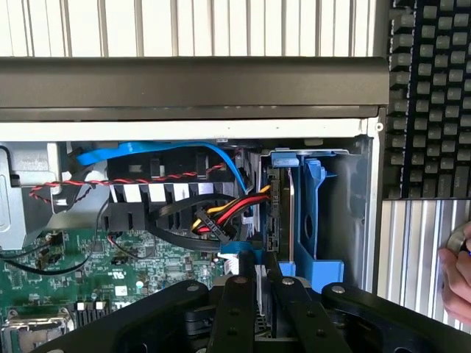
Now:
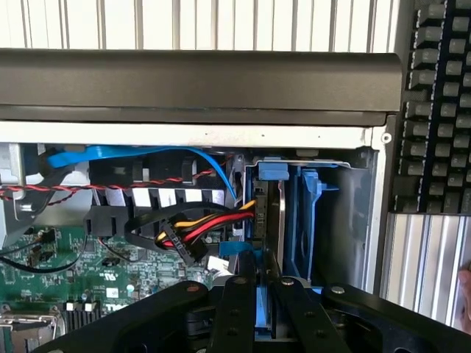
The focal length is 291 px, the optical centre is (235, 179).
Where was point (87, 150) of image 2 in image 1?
[119, 146]
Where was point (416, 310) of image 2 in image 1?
[404, 289]
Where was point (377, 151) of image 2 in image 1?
[372, 138]
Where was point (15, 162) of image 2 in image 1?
[53, 160]
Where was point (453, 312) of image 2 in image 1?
[435, 287]
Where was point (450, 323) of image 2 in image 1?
[432, 299]
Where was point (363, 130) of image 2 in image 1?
[360, 121]
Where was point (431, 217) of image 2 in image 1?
[412, 202]
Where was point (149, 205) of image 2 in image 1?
[163, 200]
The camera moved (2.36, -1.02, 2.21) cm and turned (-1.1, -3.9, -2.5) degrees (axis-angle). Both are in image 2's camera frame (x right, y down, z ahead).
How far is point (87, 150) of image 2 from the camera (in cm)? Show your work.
In image 1: (119, 146)
Lens distortion: small
Corrected for the turn = (119, 146) rotated by (1.1, 3.9, 2.5) degrees = (143, 137)
Shift in x = 143 - 87 = 56 px
Pixels from centre = 143 - 235 = -92 px
Depth = (focal length * move right - pixels from centre * move ahead) / shift = (291 * 2.36 - (-92) * 2.21) / 56 = (686.76 - (-203.32)) / 56 = 890.08 / 56 = 15.9 cm
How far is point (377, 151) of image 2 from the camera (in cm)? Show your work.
In image 1: (372, 138)
Lens distortion: small
Corrected for the turn = (372, 138) rotated by (1.1, 3.9, 2.5) degrees = (399, 137)
Shift in x = 399 - 377 = 22 px
Pixels from centre = 399 - 235 = 164 px
Depth = (focal length * move right - pixels from centre * move ahead) / shift = (291 * 2.36 - 164 * 2.21) / 22 = (686.76 - 362.44) / 22 = 324.32 / 22 = 14.7 cm
